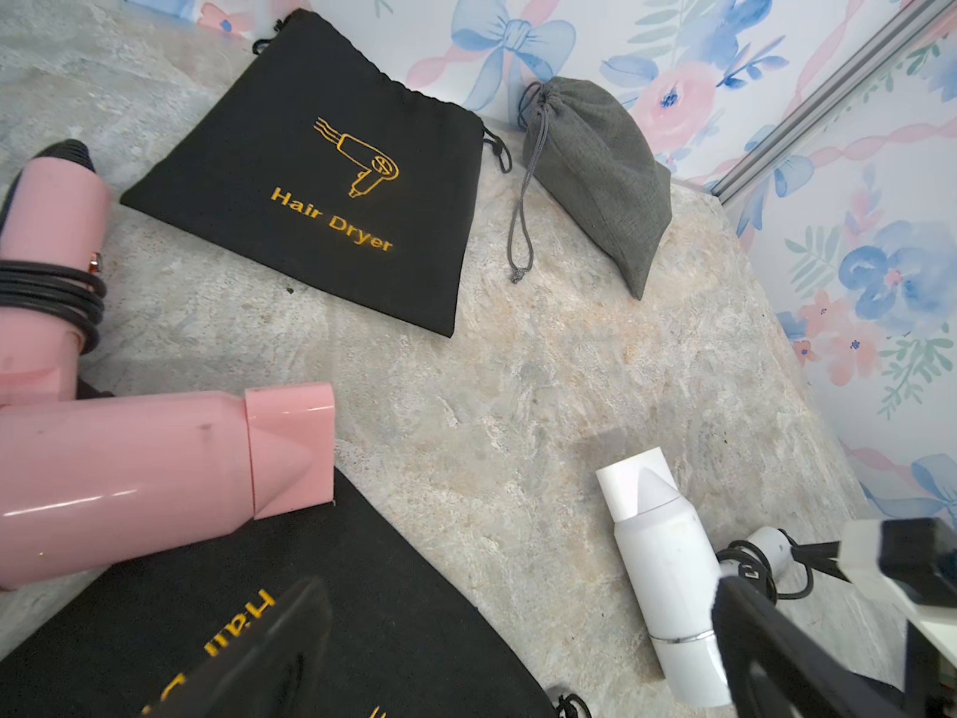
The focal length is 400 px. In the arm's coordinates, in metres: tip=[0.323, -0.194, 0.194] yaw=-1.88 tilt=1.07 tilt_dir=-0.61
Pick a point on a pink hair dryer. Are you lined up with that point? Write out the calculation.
Pink hair dryer: pixel (97, 482)
Where the gripper would land, going straight down: (376, 605)
Offset right in the image: about -0.120 m
Offset up in the image: about 0.037 m
Image right, in the arm's axes = (cos(yaw), sin(yaw)) = (cos(-1.88), sin(-1.88)) = (-0.304, -0.953)
Image up, in the arm's axes = (-sin(yaw), cos(yaw)) = (0.953, -0.304)
Move = offset right * image right + offset up * image up = -0.120 * (-0.304, -0.953) + 0.037 * (0.953, -0.304) = (0.072, 0.103) m
Target = tip + move = (0.323, -0.194) + (0.072, 0.103) = (0.395, -0.091) m
Distance to move = sqrt(0.072^2 + 0.103^2) = 0.126 m
Lined up (within 0.02 m)? 0.126 >= 0.02, so no
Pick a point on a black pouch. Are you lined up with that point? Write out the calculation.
Black pouch: pixel (325, 170)
Where the gripper would land, going straight down: (376, 605)
Offset right in the image: about -0.092 m
Offset up in the image: about 0.288 m
Image right, in the arm's axes = (cos(yaw), sin(yaw)) = (cos(-1.88), sin(-1.88)) = (-0.304, -0.953)
Image up, in the arm's axes = (-sin(yaw), cos(yaw)) = (0.953, -0.304)
Move = offset right * image right + offset up * image up = -0.092 * (-0.304, -0.953) + 0.288 * (0.953, -0.304) = (0.302, 0.000) m
Target = tip + move = (0.323, -0.194) + (0.302, 0.000) = (0.625, -0.194) m
Distance to move = sqrt(0.302^2 + 0.000^2) = 0.302 m
Lined up (within 0.02 m)? 0.302 >= 0.02, so no
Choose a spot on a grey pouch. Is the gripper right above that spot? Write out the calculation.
Grey pouch: pixel (588, 155)
Where the gripper would land, going straight down: (376, 605)
Offset right in the image: about 0.128 m
Offset up in the image: about 0.368 m
Image right, in the arm's axes = (cos(yaw), sin(yaw)) = (cos(-1.88), sin(-1.88)) = (-0.304, -0.953)
Image up, in the arm's axes = (-sin(yaw), cos(yaw)) = (0.953, -0.304)
Move = offset right * image right + offset up * image up = 0.128 * (-0.304, -0.953) + 0.368 * (0.953, -0.304) = (0.312, -0.234) m
Target = tip + move = (0.323, -0.194) + (0.312, -0.234) = (0.635, -0.428) m
Distance to move = sqrt(0.312^2 + (-0.234)^2) = 0.390 m
Lined up (within 0.02 m)? 0.390 >= 0.02, so no
